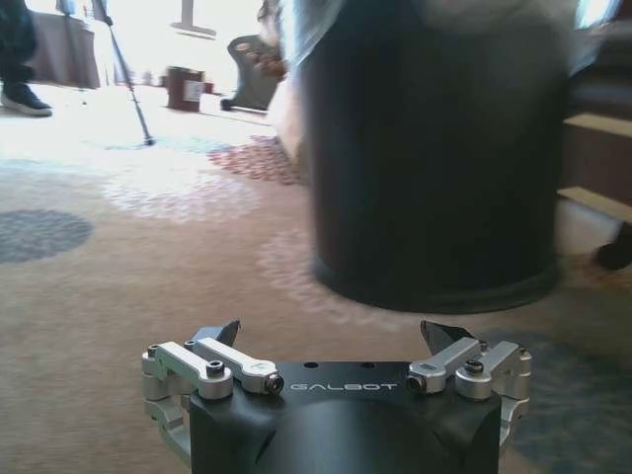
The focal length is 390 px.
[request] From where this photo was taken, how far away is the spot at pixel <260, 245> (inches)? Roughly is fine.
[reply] 36 inches
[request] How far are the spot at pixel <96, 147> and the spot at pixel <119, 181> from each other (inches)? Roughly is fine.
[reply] 15 inches
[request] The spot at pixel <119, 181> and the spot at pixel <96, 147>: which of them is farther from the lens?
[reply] the spot at pixel <96, 147>
